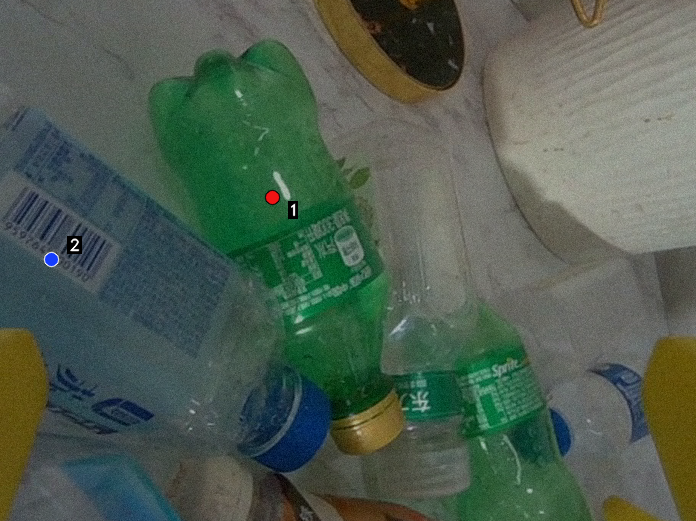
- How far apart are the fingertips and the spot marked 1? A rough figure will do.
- About 12 cm straight-line.
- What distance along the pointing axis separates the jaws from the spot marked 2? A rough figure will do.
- Looks like 4 cm.
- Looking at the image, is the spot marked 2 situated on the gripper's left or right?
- Confirmed: left.
